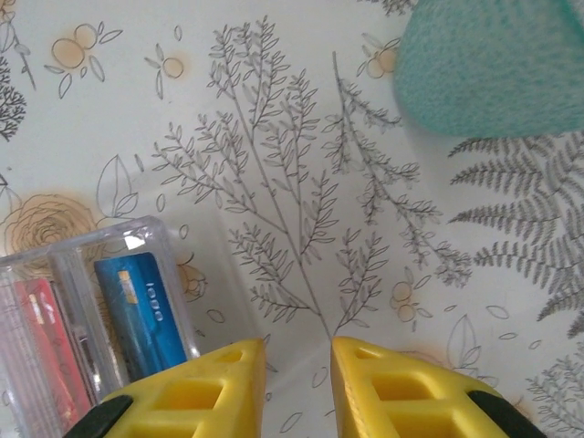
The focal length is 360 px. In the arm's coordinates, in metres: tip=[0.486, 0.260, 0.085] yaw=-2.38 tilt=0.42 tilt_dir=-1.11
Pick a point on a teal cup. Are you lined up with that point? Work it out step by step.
Teal cup: at (493, 64)
Where the gripper would land: (277, 293)
Error right in the picture ≈ 0.049 m
Error up in the picture ≈ 0.075 m
Picture right, in the arm's axes = (cos(yaw), sin(yaw)) = (cos(-2.38), sin(-2.38)) = (-0.724, -0.690)
Picture up, in the arm's axes = (-sin(yaw), cos(yaw)) = (0.690, -0.724)
Move = error right * picture right + error up * picture up = 0.049 * (-0.724, -0.690) + 0.075 * (0.690, -0.724) = (0.016, -0.088) m
Target = tip + move = (0.486, 0.260) + (0.016, -0.088) = (0.502, 0.172) m
Length of the move = sqrt(0.016^2 + (-0.088)^2) = 0.089 m
Lined up (within 0.02 m)? 0.089 >= 0.02, so no
